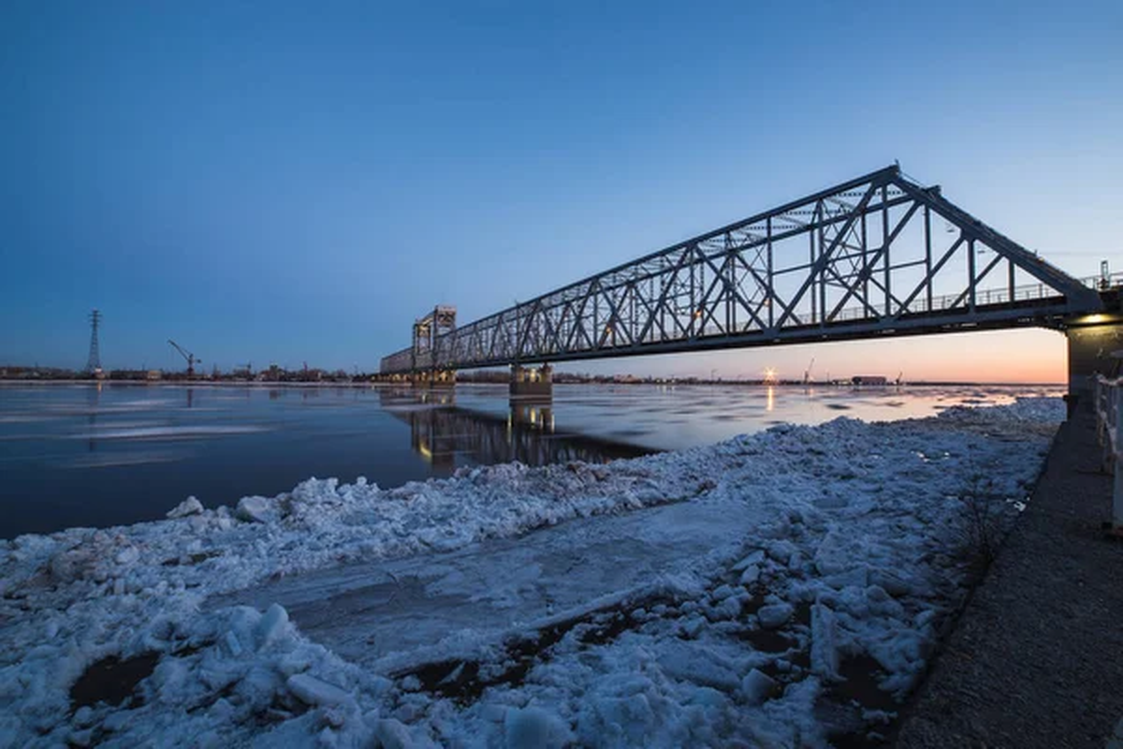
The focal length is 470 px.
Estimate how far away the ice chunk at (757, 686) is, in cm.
299.0
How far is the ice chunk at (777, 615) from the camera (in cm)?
395.9
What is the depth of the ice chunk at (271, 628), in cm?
384.2
